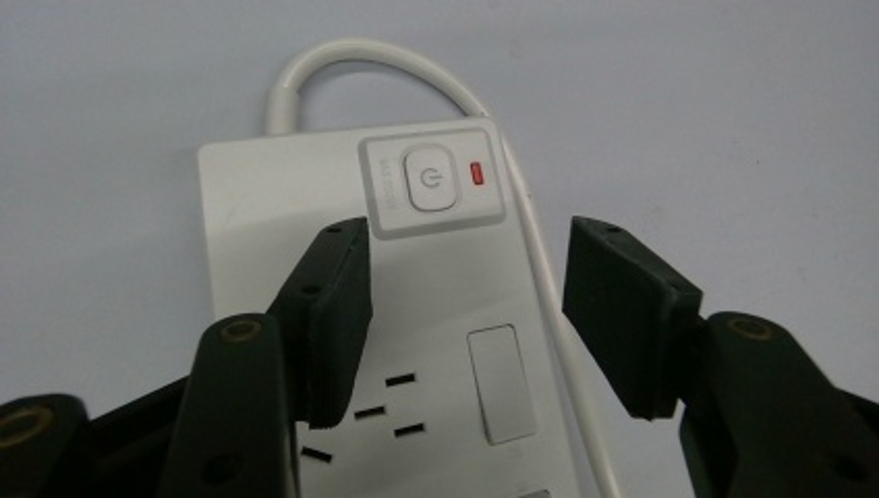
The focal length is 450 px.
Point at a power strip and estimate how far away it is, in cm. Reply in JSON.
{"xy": [452, 430], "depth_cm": 11.5}
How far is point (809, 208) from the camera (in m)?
0.183
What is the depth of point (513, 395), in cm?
11.9
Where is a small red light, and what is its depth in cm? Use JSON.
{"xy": [473, 164], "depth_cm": 12.9}
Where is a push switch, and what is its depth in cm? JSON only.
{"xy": [428, 167], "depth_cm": 12.6}
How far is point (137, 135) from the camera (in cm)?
13.7
